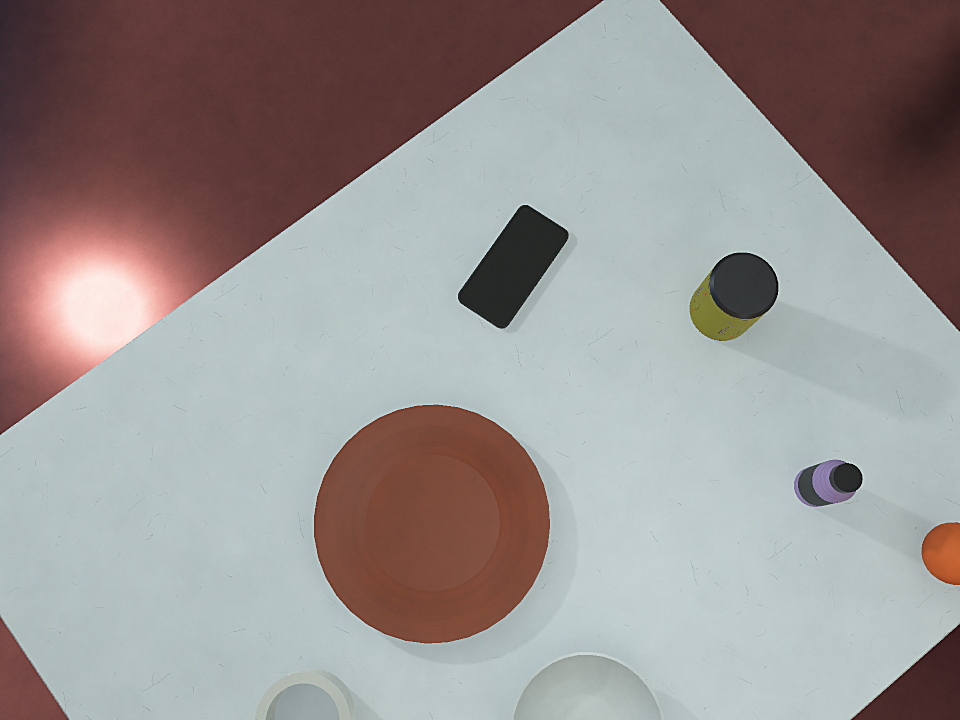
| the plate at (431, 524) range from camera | 44.6 in |
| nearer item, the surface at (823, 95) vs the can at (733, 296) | the can at (733, 296) |
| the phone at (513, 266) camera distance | 46.9 in |
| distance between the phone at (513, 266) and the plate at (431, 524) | 12.3 in |
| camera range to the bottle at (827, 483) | 41.7 in |
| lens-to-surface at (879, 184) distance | 84.2 in |
